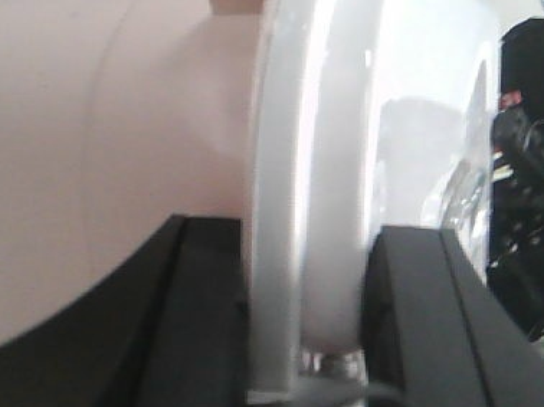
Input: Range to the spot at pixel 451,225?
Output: 155 millimeters
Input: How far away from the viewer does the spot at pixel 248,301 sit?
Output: 102 millimeters
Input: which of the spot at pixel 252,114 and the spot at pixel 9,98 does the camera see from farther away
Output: the spot at pixel 9,98
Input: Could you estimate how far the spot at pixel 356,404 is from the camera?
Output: 119 millimeters
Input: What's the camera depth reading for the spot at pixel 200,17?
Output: 149 millimeters
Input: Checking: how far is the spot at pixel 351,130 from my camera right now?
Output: 104 millimeters
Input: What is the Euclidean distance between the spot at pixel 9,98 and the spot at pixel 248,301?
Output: 90 millimeters
